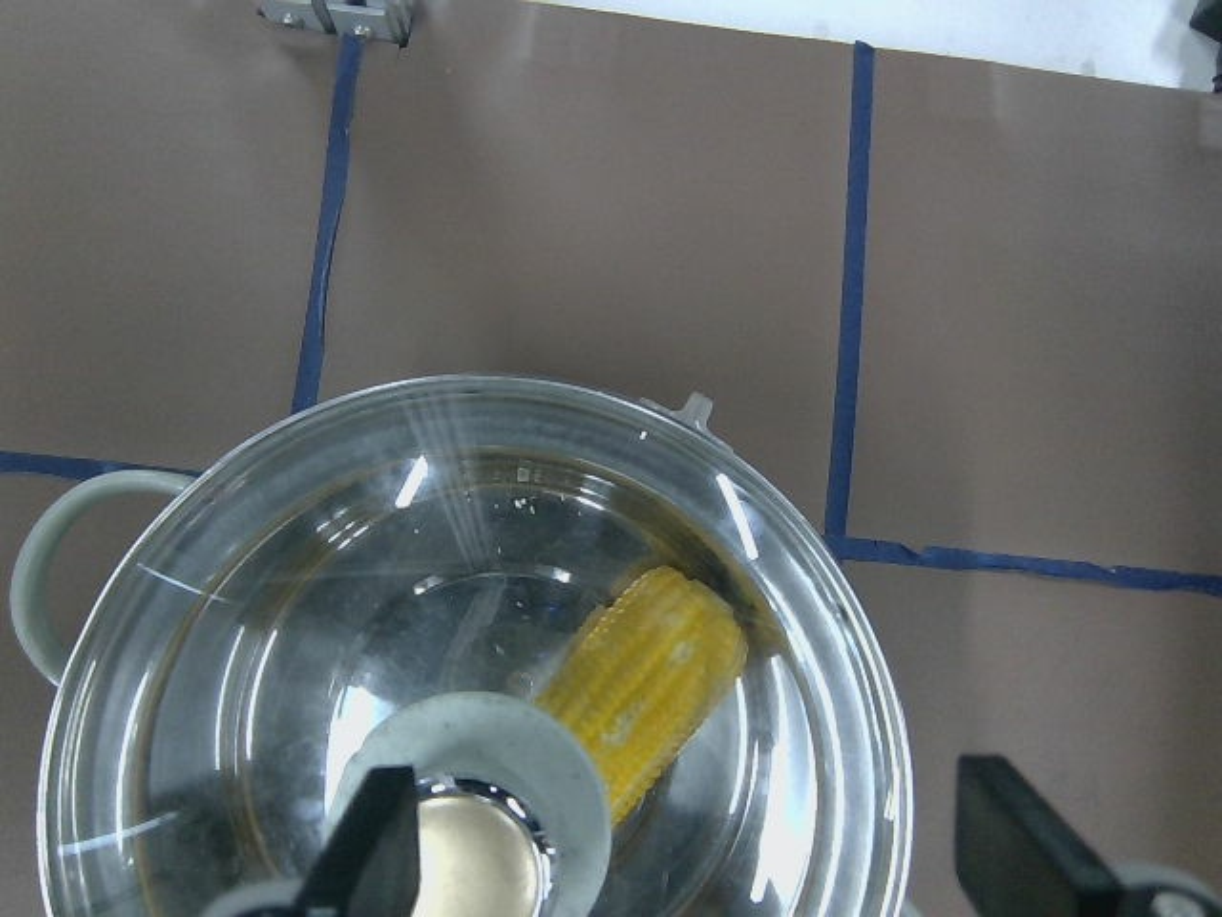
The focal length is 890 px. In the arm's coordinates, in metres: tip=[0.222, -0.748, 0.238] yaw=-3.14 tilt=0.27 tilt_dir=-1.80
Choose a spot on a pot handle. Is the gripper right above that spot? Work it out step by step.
Pot handle: pixel (44, 648)
Spot straight below the gripper: (628, 696)
Error right in the image ≈ -0.174 m
Error up in the image ≈ 0.021 m
Image right, in the arm's axes = (cos(yaw), sin(yaw)) = (cos(-3.14), sin(-3.14)) = (-1.000, -0.002)
Image up, in the arm's axes = (-sin(yaw), cos(yaw)) = (0.002, -1.000)
Move = error right * image right + error up * image up = -0.174 * (-1.000, -0.002) + 0.021 * (0.002, -1.000) = (0.174, -0.021) m
Goal = tip + move = (0.222, -0.748) + (0.174, -0.021) = (0.396, -0.769) m
Distance to move = sqrt(0.174^2 + (-0.021)^2) = 0.175 m
Lined up (within 0.02 m)? 0.175 >= 0.02, so no
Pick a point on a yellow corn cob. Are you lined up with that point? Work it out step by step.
Yellow corn cob: pixel (646, 669)
Spot straight below the gripper: (628, 696)
Error right in the image ≈ 0.006 m
Error up in the image ≈ 0.009 m
Image right, in the arm's axes = (cos(yaw), sin(yaw)) = (cos(-3.14), sin(-3.14)) = (-1.000, -0.002)
Image up, in the arm's axes = (-sin(yaw), cos(yaw)) = (0.002, -1.000)
Move = error right * image right + error up * image up = 0.006 * (-1.000, -0.002) + 0.009 * (0.002, -1.000) = (-0.006, -0.009) m
Goal = tip + move = (0.222, -0.748) + (-0.006, -0.009) = (0.216, -0.757) m
Distance to move = sqrt((-0.006)^2 + (-0.009)^2) = 0.011 m
Lined up (within 0.02 m)? 0.011 < 0.02, so yes
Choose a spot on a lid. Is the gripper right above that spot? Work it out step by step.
Lid: pixel (417, 539)
Spot straight below the gripper: (628, 696)
Error right in the image ≈ -0.078 m
Error up in the image ≈ 0.057 m
Image right, in the arm's axes = (cos(yaw), sin(yaw)) = (cos(-3.14), sin(-3.14)) = (-1.000, -0.002)
Image up, in the arm's axes = (-sin(yaw), cos(yaw)) = (0.002, -1.000)
Move = error right * image right + error up * image up = -0.078 * (-1.000, -0.002) + 0.057 * (0.002, -1.000) = (0.078, -0.057) m
Goal = tip + move = (0.222, -0.748) + (0.078, -0.057) = (0.300, -0.805) m
Distance to move = sqrt(0.078^2 + (-0.057)^2) = 0.097 m
Lined up (within 0.02 m)? 0.097 >= 0.02, so no
